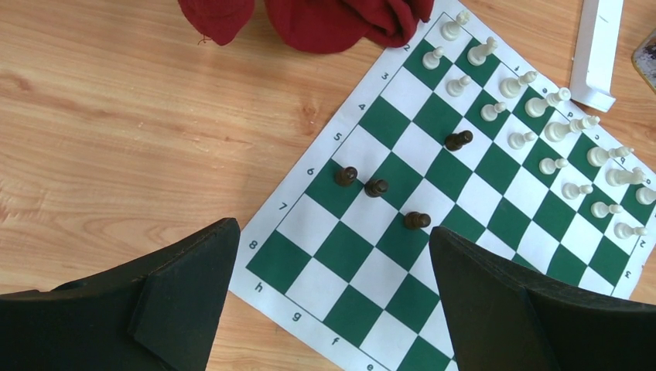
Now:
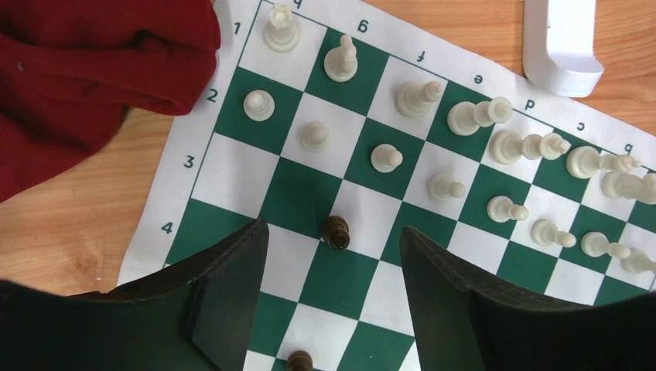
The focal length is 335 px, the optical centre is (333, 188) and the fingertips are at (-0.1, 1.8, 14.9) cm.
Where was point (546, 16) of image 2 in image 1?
[587, 66]
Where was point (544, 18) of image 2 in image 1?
[586, 66]
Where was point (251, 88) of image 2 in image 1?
[429, 50]
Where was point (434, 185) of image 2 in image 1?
[513, 137]
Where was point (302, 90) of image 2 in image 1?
[453, 62]
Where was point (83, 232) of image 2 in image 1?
[313, 92]
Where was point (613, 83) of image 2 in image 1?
[616, 120]
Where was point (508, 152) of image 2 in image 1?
[558, 131]
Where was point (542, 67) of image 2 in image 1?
[581, 92]
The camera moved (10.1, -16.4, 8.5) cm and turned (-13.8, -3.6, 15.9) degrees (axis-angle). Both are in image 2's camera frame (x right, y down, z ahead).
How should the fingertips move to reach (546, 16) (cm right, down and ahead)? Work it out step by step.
Same point in image 1: (587, 66)
Lens distortion: small
Without the rotation = (587, 66) rotated by (13.8, 3.6, -15.9) degrees = (602, -134)
Shift in y = -134 - 16 = -150 px
Pixels from centre = -134 - 188 = -322 px
Depth = (focal length * move down - pixels from centre * move ahead) / shift = (335 * (-16.4) - (-322) * 8.5) / (-150) = (-5494 - (-2737)) / (-150) = -2757 / (-150) = 18.4 cm
Right of the camera ~ 11.9 cm
Down from the camera ~ -9.7 cm
From the fingertips = (right, down, depth) - fingertips = (11.9, -9.7, 18.4) - (-0.1, 1.8, 14.9) = (12.0, -11.5, 3.5) cm
Would closing now pinch that exact spot? no
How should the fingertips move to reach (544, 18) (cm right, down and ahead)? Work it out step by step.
Same point in image 1: (586, 66)
Lens distortion: small
Without the rotation = (586, 66) rotated by (13.8, 3.6, -15.9) degrees = (601, -134)
Shift in y = -134 - 18 = -152 px
Pixels from centre = -134 - 188 = -322 px
Depth = (focal length * move down - pixels from centre * move ahead) / shift = (335 * (-16.4) - (-322) * 8.5) / (-152) = (-5494 - (-2737)) / (-152) = -2757 / (-152) = 18.1 cm
Right of the camera ~ 11.6 cm
Down from the camera ~ -9.4 cm
From the fingertips = (right, down, depth) - fingertips = (11.6, -9.4, 18.1) - (-0.1, 1.8, 14.9) = (11.7, -11.2, 3.2) cm
Would closing now pinch that exact spot? no
